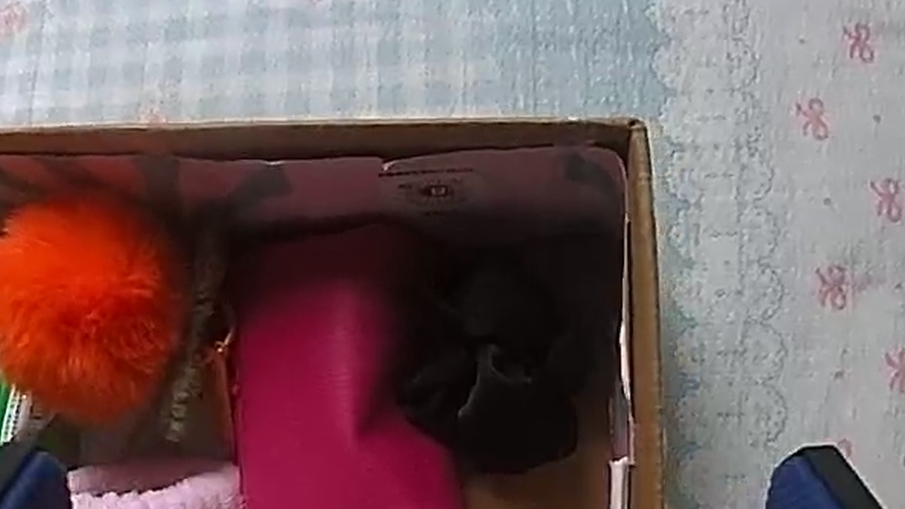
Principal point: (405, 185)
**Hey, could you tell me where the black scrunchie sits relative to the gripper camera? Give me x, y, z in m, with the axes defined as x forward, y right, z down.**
(0.267, 0.024, 0.047)

